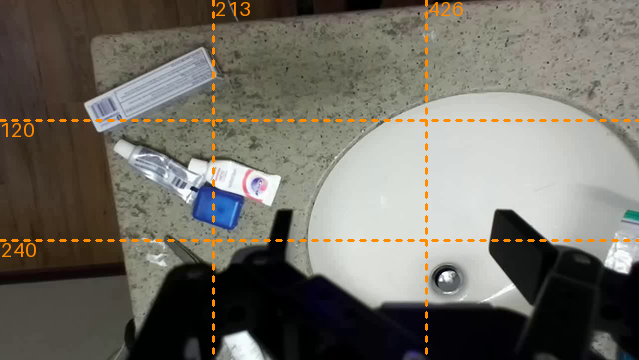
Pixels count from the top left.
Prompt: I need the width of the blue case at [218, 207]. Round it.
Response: 2 in

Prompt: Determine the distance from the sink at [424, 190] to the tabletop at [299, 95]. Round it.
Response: 7 in

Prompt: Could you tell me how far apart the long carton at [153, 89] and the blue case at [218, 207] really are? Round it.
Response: 6 in

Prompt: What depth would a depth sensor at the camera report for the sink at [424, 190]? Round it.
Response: 17 in

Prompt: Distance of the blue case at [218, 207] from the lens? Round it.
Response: 16 in

